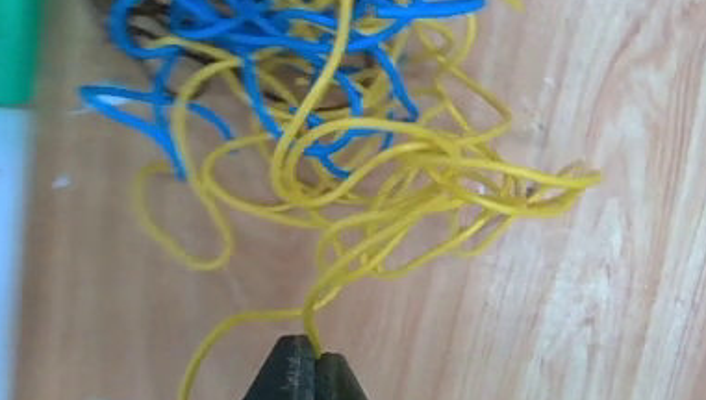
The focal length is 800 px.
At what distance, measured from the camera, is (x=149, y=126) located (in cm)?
22.5

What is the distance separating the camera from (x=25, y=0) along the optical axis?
19.2 cm

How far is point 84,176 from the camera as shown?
229 mm

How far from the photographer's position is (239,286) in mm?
231

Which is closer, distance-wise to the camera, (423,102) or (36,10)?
(36,10)

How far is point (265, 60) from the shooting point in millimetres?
203

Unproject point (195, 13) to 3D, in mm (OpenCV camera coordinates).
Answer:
(-38, -44, 193)

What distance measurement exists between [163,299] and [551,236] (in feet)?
0.370

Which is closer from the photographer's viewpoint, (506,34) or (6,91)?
(6,91)

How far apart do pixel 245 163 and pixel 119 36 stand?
0.156ft

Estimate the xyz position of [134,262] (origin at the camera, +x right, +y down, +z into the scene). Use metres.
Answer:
(-0.064, 0.018, 0.231)

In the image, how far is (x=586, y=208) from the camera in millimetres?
225

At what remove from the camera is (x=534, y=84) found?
22.1 cm

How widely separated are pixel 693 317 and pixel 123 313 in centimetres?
16.5

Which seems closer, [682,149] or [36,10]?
[36,10]

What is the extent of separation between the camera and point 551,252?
0.745 ft

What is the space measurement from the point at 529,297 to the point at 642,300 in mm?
32

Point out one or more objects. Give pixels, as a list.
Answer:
- yellow cable (390,208)
